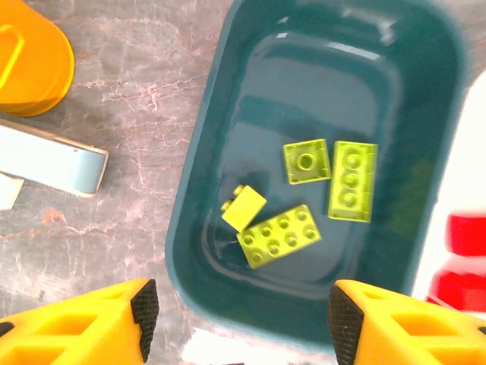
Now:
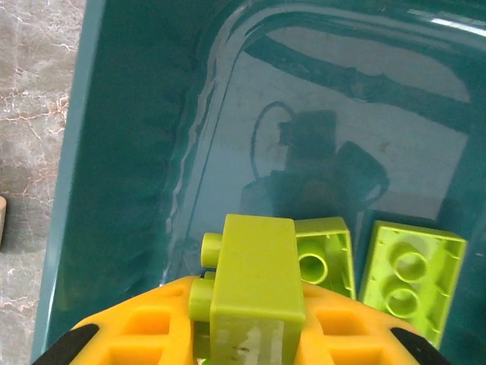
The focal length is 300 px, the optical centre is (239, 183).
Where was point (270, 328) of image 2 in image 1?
moved
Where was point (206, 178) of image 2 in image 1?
[243, 128]
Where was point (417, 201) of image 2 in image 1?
[353, 133]
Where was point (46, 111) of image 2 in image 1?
[140, 94]
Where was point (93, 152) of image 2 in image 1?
[214, 90]
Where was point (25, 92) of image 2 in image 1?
[126, 83]
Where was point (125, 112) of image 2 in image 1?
[222, 77]
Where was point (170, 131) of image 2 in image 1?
[228, 97]
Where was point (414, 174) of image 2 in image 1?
[350, 120]
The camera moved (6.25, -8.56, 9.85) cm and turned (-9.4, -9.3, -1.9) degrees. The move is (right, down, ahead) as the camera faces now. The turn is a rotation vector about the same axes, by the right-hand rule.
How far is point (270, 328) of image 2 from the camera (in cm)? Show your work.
Same point in image 1: it moved, so can't triangulate
Depth by eye ~ 6.1 cm
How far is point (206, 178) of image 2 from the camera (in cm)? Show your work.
Same point in image 1: (243, 128)
Lens distortion: small
With the camera's turn undone = (243, 128) rotated by (9.4, 9.3, 1.9) degrees = (296, 75)
Disparity in y = 75 - 178 = -103 px
Pixels from centre = 75 - 183 = -108 px
Depth = (focal length * move down - pixels from centre * move ahead) / disparity = (300 * (-8.56) - (-108) * 9.85) / (-103) = (-2568 - (-1063.8)) / (-103) = -1504.2 / (-103) = 14.6 cm
